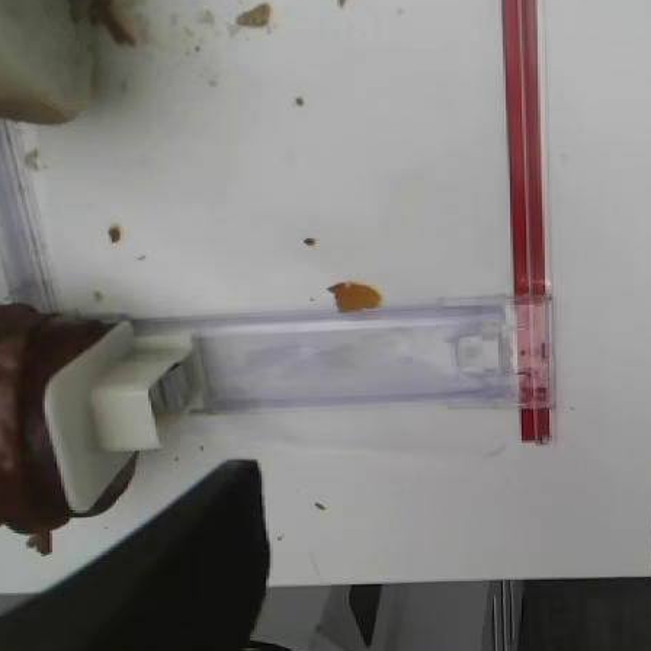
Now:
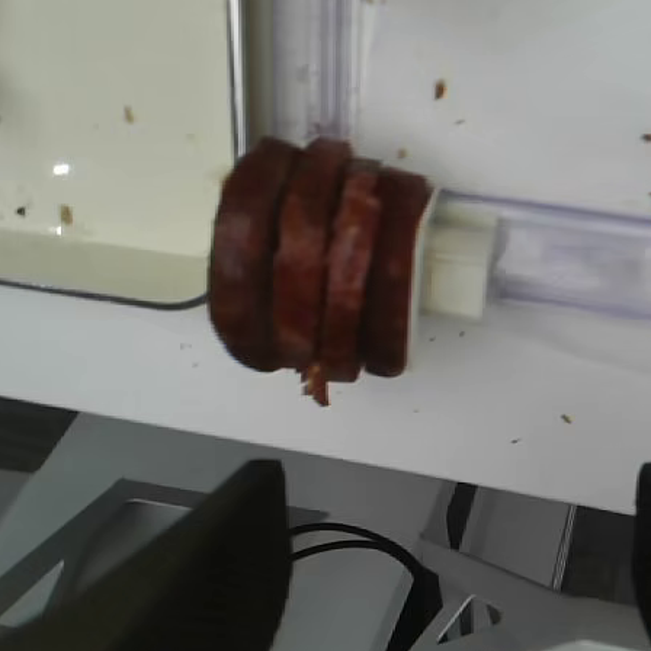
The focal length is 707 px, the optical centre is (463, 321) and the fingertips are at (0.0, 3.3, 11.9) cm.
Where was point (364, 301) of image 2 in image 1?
[18, 457]
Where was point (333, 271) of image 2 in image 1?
out of view
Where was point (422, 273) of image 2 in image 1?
[69, 419]
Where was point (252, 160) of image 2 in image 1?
out of view
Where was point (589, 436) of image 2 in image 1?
[346, 519]
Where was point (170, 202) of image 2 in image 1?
out of view
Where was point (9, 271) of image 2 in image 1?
out of view
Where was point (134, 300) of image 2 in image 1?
out of view
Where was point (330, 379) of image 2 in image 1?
[48, 529]
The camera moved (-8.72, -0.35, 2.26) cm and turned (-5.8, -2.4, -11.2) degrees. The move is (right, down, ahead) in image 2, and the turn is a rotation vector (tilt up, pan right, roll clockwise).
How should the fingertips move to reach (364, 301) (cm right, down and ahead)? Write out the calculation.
In image 1: (18, 457)
Lens distortion: small
Corrected for the turn = (18, 457) rotated by (5.8, 2.4, 11.2) degrees = (51, 299)
Parallax in x = 51 − 364 = -313 px
Pixels from centre = 51 − 463 = -412 px
Depth = (focal length × move right − pixels from centre × move ahead) / parallax = (707 × (-8.72) − (-412) × 2.26) / (-313) = (-6165.04 − (-931.12)) / (-313) = -5233.92 / (-313) = 16.7 cm
Right of the camera = (x − centre x) × depth / focal length = (364 − 463) × 16.7 / 707 = -2.3 cm
Down from the camera = (y − centre y) × depth / focal length = (301 − 321) × 16.7 / 707 = -0.5 cm
Offset = (right, down, depth) − fingertips = (-2.3, -0.5, 16.7) − (0.0, 3.3, 11.9) = (-2.3, -3.8, 4.8) cm
Between the fingers? no
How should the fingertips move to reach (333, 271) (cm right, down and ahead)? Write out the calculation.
In image 1: out of view, so can't triangulate
Depth ≈ 16.7 cm
Right of the camera = (x − centre x) × depth / focal length = (333 − 463) × 16.7 / 707 = -3.1 cm
Down from the camera = (y − centre y) × depth / focal length = (271 − 321) × 16.7 / 707 = -1.2 cm
Offset = (right, down, depth) − fingertips = (-3.1, -1.2, 16.7) − (0.0, 3.3, 11.9) = (-3.1, -4.5, 4.8) cm
Between the fingers? no
